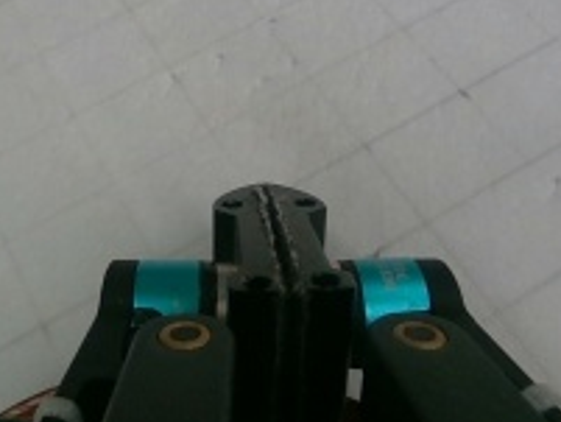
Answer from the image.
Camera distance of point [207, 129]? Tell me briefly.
I'd say 12.4 centimeters.
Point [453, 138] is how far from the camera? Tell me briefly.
12.3 centimeters from the camera.
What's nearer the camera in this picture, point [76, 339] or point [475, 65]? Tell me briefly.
Point [76, 339], by the look of it.
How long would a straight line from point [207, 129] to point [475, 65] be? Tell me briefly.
I get 5.6 centimeters.
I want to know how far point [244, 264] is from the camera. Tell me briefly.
Roughly 7.7 centimeters.
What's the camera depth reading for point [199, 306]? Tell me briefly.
The depth is 7.5 centimeters.
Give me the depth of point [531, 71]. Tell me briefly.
It's roughly 13.0 centimeters from the lens.
